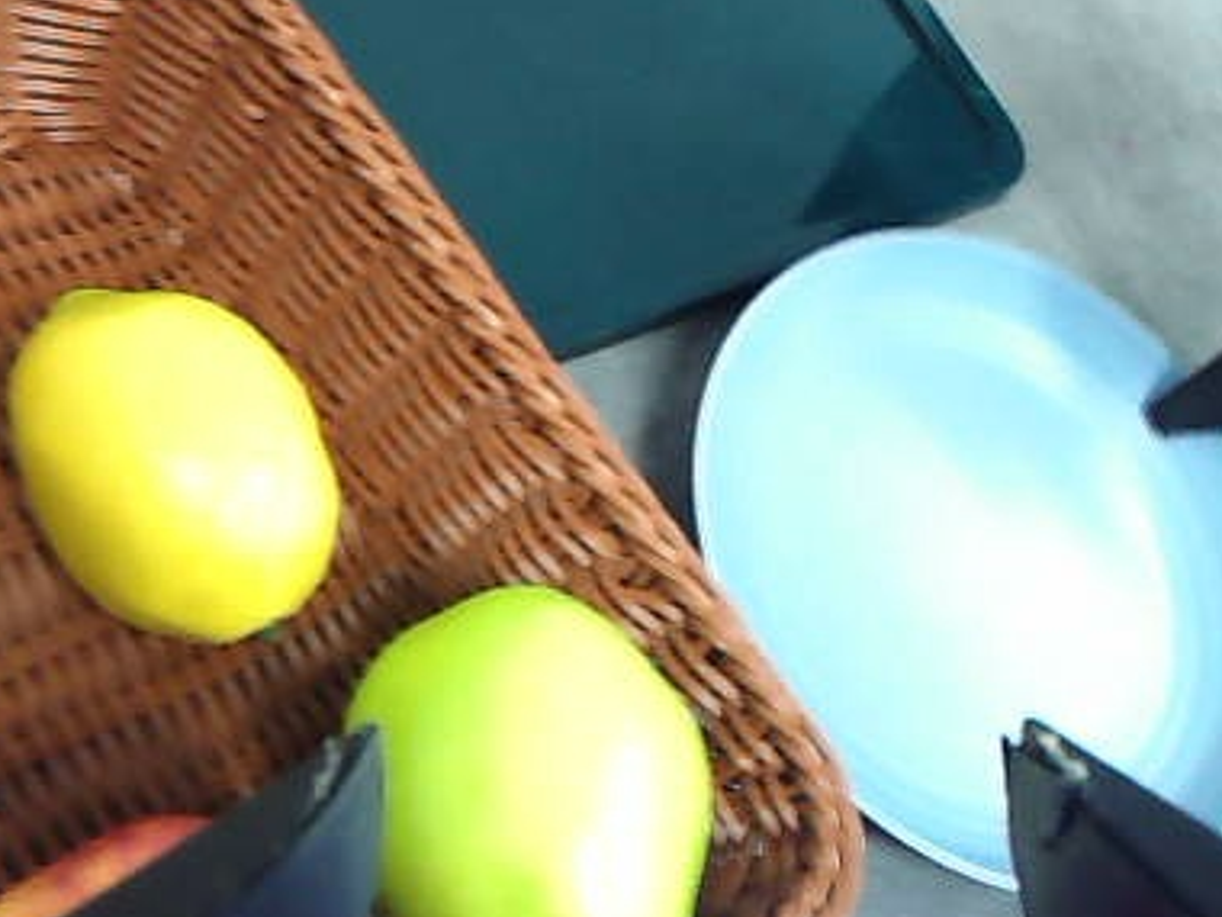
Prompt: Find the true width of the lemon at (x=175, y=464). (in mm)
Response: about 58 millimetres

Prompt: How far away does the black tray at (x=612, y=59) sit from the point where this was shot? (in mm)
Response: about 469 millimetres

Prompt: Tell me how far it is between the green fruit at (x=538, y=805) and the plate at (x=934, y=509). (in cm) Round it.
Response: about 22 centimetres

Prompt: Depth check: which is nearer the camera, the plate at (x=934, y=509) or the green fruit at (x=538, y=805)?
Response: the green fruit

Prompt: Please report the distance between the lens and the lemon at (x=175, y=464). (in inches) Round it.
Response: about 11 inches

